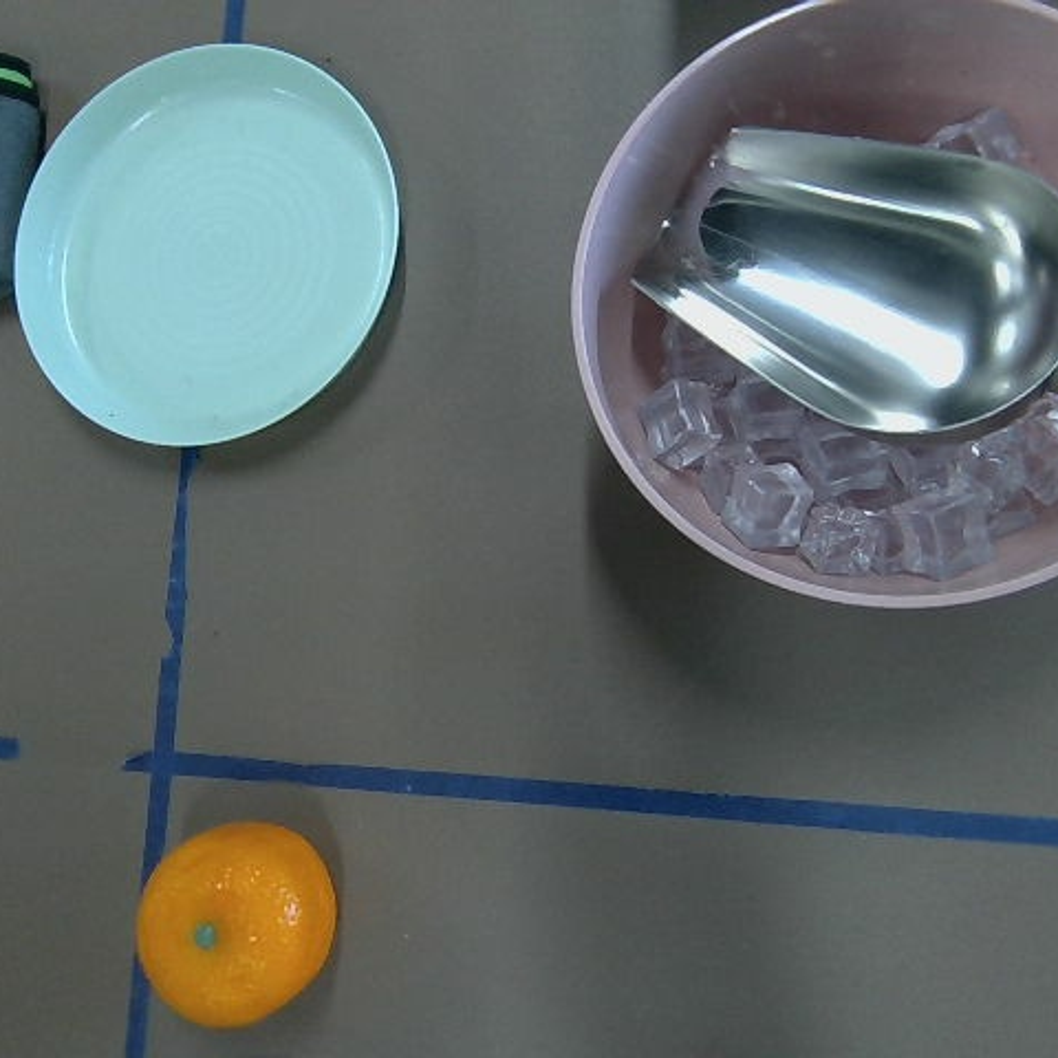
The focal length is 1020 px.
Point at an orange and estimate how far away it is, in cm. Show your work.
Pixel: (236, 915)
Endpoints: (187, 840), (284, 1001)
Span in pixels = sqrt((284 - 187)**2 + (1001 - 840)**2) = 188 px
Actual span ~ 7.1 cm
Distance from the camera = focal length * actual span / span in pixels = 1020 * 7.1 / 188 = 38.5 cm
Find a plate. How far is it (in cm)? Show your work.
Pixel: (212, 219)
Endpoints: (207, 47), (207, 441)
Span in pixels = 441 - 47 = 394 px
Actual span ~ 18.8 cm
Distance from the camera = focal length * actual span / span in pixels = 1020 * 18.8 / 394 = 48.7 cm
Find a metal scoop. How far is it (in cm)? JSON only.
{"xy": [902, 287], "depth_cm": 33.5}
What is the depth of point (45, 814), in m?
0.459
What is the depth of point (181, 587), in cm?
45.9
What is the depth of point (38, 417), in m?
0.485
